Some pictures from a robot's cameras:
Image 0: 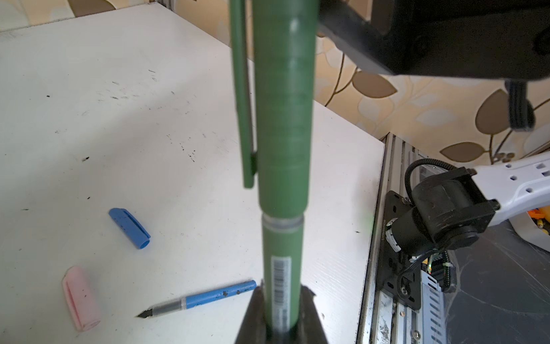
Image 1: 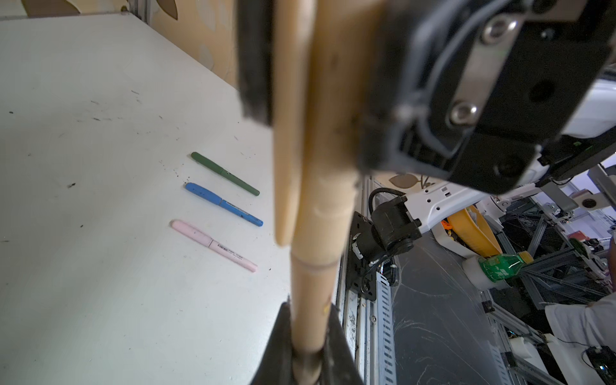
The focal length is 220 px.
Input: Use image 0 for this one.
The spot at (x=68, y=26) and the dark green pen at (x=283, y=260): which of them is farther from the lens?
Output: spot at (x=68, y=26)
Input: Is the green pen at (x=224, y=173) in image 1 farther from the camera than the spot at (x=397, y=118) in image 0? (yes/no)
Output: no
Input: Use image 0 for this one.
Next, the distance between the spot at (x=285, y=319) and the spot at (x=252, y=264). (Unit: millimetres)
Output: 241
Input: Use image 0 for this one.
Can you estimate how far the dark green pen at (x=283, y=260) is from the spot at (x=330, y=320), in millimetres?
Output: 284
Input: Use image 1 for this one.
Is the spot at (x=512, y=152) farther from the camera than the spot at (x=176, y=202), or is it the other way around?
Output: spot at (x=176, y=202)
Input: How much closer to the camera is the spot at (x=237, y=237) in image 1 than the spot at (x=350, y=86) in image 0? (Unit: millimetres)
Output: 226
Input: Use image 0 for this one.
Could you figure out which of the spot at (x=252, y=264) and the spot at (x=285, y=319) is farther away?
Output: spot at (x=252, y=264)
